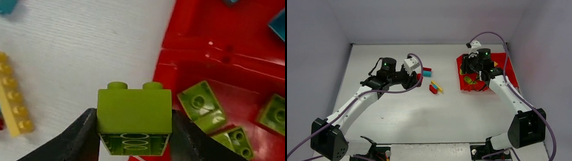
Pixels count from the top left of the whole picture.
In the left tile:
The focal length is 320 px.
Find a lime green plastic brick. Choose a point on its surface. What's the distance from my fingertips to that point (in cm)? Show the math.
Where the fingertips would meet: pixel (133, 116), depth ~ 14.9 cm
Lime green plastic brick: pixel (135, 109), depth ~ 13.4 cm
Ahead = object depth - fingertip depth = 13.4 - 14.9 = -1.5 cm
Right of the fingertips ~ 0.1 cm
Down from the fingertips ~ -0.5 cm
Straight-line distance = sqrt(ahead**2 + right**2 + down**2) = sqrt((-1.5)**2 + 0.1**2 + (-0.5)**2) = 1.6 cm
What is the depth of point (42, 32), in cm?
34.9
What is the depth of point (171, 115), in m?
0.133
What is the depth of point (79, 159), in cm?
9.5
